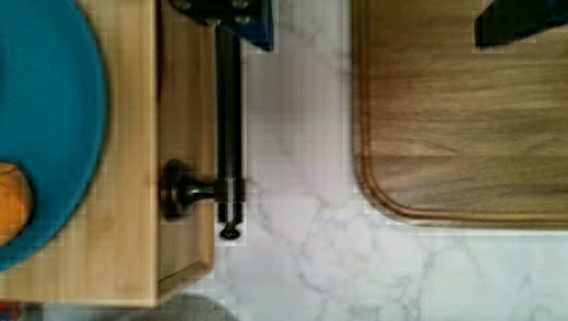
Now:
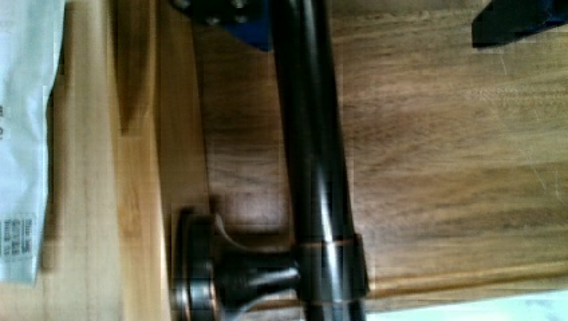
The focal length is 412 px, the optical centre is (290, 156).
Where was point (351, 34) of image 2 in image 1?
[521, 68]
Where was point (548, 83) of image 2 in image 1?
out of view
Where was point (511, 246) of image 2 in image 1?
out of view
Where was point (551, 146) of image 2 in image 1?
out of view
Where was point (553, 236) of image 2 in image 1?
out of view
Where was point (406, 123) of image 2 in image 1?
[552, 123]
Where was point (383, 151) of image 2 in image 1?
[535, 139]
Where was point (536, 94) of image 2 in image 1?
out of view
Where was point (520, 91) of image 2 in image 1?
out of view
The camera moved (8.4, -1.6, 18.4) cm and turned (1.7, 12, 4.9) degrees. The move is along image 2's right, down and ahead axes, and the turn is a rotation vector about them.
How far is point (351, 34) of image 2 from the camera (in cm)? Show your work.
Match in image 1: (521, 68)
Lens distortion: small
With the camera's turn undone = (521, 68) rotated by (-1.7, -12, -4.9) degrees = (410, 73)
Disparity in x = 410 - 351 = 59 px
Pixels from centre = 410 - 290 = 120 px
Depth = (focal length * move right - pixels from centre * move ahead) / disparity = (412 * 8.4 - 120 * 18.4) / 59 = (3460.8 - 2208) / 59 = 1252.8 / 59 = 21.2 cm
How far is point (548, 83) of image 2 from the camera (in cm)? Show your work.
Match in image 1: out of view, so can't triangulate
Depth by eye ~ 22.3 cm
